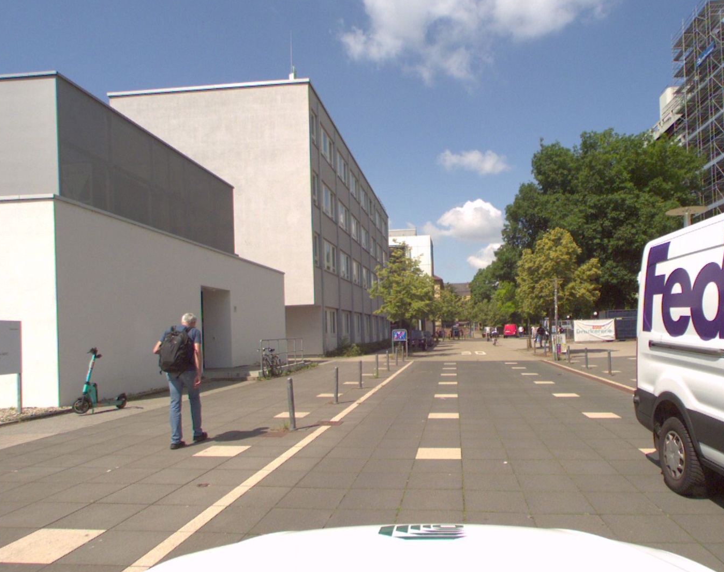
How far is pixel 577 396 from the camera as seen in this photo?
444 inches

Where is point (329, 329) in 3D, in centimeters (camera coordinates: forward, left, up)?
(3426, 194, -290)

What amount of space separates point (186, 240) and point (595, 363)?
17.1m

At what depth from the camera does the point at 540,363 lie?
74.4ft

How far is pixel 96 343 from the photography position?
497 inches

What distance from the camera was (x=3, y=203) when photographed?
38.7 ft

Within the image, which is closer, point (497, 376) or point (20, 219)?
point (20, 219)

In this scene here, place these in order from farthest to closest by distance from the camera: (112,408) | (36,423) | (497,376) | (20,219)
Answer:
(497,376), (20,219), (112,408), (36,423)

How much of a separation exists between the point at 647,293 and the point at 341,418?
5.73 metres

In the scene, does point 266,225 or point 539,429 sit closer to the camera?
point 539,429

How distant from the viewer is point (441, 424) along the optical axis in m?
8.34

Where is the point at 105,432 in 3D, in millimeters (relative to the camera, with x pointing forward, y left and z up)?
(8607, 4039, -2328)

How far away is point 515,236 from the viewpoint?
54.9 meters

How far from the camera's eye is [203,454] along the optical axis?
6706mm

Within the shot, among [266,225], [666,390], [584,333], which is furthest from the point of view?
[584,333]

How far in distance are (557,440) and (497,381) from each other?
27.8 feet

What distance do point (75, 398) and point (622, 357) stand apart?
2228 centimetres

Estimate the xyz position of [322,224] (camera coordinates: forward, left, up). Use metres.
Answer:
(32.51, 2.24, 3.60)

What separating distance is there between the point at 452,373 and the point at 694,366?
1435cm

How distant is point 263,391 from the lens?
45.8ft

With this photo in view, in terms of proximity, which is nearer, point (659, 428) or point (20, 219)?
point (659, 428)

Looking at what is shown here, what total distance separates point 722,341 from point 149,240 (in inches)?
561

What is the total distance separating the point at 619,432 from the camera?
7091mm
